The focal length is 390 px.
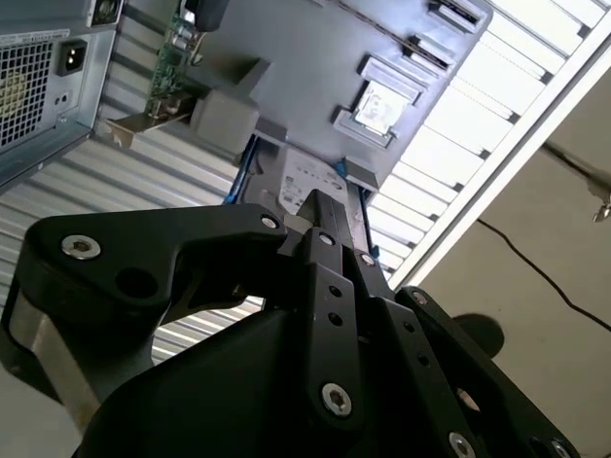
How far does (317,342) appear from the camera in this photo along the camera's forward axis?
72 millimetres

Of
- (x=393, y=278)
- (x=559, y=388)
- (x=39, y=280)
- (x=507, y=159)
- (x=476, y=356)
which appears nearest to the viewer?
(x=39, y=280)

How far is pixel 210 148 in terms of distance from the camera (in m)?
0.366

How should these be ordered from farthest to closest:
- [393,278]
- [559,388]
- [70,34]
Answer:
1. [559,388]
2. [393,278]
3. [70,34]

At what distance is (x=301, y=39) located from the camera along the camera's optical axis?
0.308 metres

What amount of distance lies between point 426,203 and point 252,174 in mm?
201

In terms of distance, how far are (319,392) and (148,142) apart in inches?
13.94

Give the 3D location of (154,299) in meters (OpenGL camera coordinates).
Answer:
(-0.027, -0.013, -0.068)

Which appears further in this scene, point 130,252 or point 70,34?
point 70,34

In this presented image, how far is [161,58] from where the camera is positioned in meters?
0.249

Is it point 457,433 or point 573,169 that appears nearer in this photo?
point 457,433

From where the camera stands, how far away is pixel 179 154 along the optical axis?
14.56 inches

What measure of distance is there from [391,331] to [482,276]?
60.09 inches

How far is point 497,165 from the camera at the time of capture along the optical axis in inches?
14.65

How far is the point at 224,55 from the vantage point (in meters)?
0.316

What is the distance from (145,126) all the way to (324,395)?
0.759 ft

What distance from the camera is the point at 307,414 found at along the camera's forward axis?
0.058 meters

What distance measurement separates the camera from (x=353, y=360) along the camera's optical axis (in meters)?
0.073

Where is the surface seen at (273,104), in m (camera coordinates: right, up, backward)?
(-0.028, 0.109, -0.336)

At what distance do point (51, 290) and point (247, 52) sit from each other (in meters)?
0.294

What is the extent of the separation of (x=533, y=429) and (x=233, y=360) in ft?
0.214

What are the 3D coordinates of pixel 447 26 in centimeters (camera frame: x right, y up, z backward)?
(11.2, 16.1, -30.2)

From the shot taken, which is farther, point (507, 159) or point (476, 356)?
point (507, 159)
